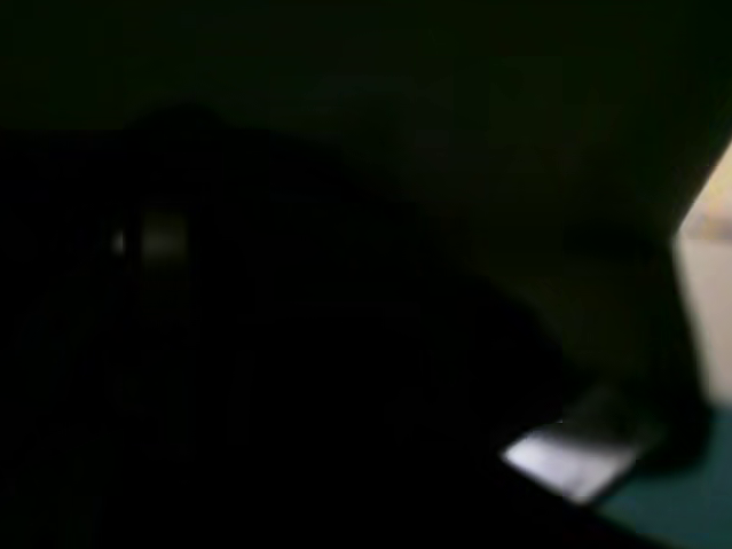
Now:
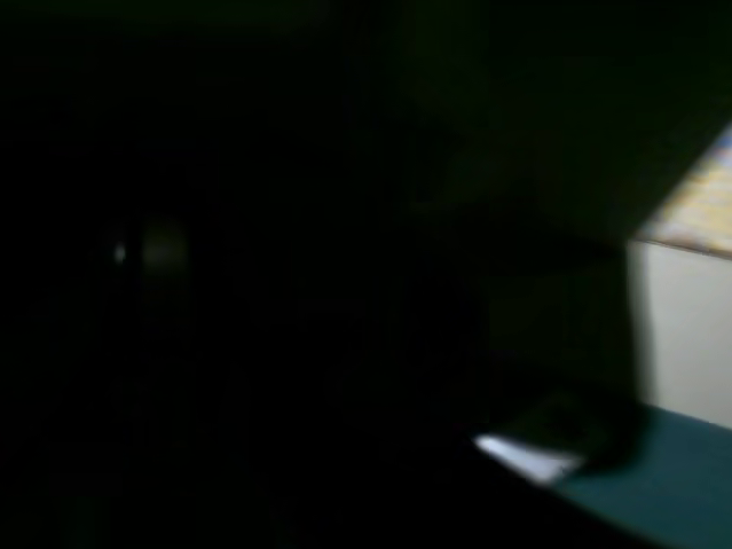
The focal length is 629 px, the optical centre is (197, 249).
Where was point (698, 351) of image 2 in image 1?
out of view
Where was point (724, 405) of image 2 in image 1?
out of view
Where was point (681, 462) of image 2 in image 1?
out of view
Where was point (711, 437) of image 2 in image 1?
out of view
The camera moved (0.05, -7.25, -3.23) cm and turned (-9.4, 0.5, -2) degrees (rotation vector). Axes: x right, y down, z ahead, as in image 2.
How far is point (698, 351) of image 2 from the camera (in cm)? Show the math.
Same point in image 1: out of view, so can't triangulate
Depth by eye ~ 47.0 cm
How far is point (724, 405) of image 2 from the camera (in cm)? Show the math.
Same point in image 1: out of view, so can't triangulate
Depth by eye ~ 45.0 cm
